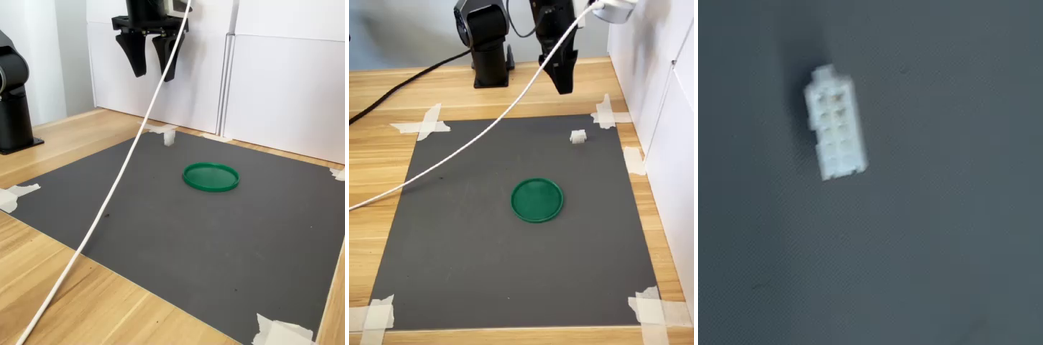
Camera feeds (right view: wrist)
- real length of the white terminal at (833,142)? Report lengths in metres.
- 0.033m
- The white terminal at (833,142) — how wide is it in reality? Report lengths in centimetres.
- 1.4cm
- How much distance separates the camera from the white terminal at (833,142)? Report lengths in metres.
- 0.207m
